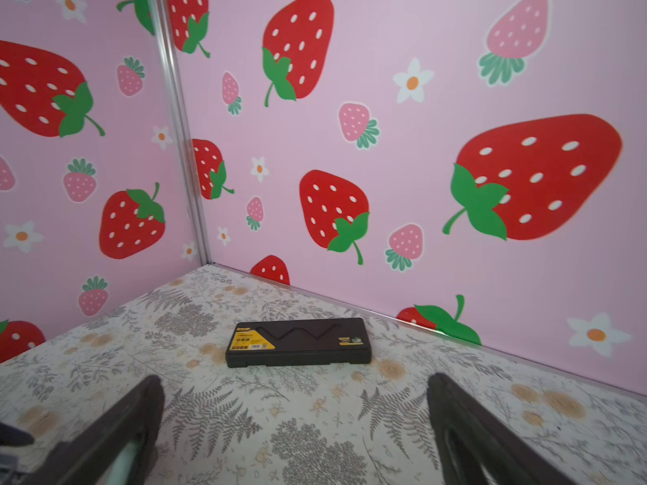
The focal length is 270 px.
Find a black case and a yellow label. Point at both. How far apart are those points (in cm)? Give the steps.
Black case: pixel (309, 342), depth ≈ 47.3 cm
Yellow label: pixel (248, 340), depth ≈ 48.8 cm
Difference in the image plane ≈ 11.0 cm
Depth difference = 48.8 − 47.3 = 1.5 cm
Distance = √(difference in the image plane² + depth difference²) = √(11.0² + 1.5²) = 11.1 cm
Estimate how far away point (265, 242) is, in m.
0.770
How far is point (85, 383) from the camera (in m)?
0.462
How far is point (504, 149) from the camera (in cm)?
40.6
